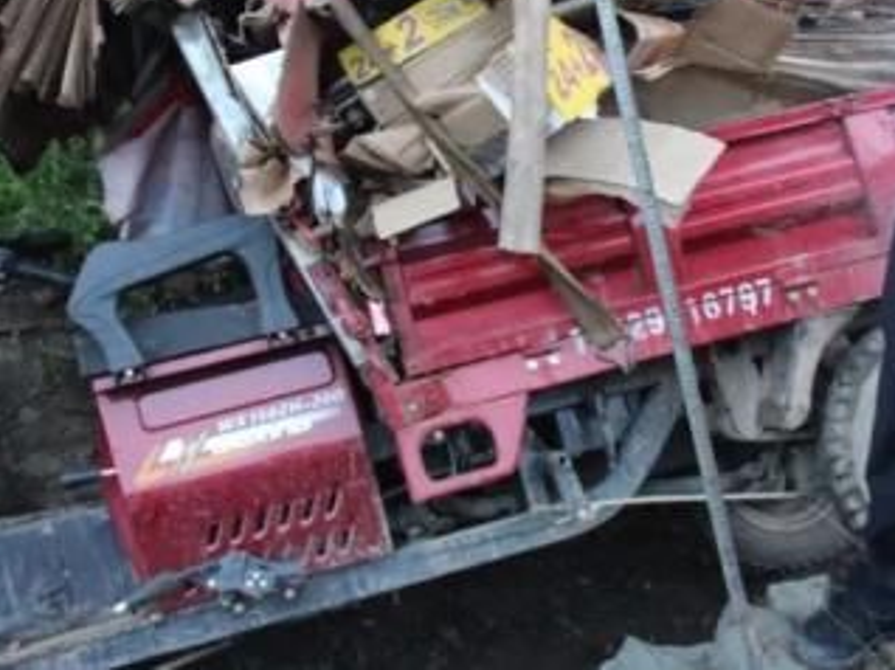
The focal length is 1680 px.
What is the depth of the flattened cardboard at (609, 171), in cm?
310.0
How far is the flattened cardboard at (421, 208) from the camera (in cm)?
310.7
